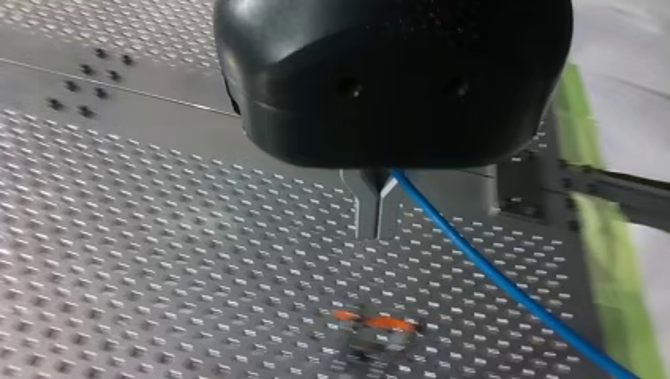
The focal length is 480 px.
**If I drew a straight line from the orange-tabbed fork clip seen at (373,322) to point (174,177), how long would it be, in m?**
0.222 meters.

**Give the depth of the orange-tabbed fork clip seen at (373,322) relative to the camera. Answer in m.**
0.383 meters.

**distance from camera to point (277,236), in m?**
0.418 meters.

**how much behind point (343,327) is point (408,225)
Answer in m.**
0.074 meters.

**For the log: distance between point (343,327) and point (459,346), in m?**
0.094 meters.

**Q: distance between point (654,280) and point (277,236), in m?**
0.363 meters.

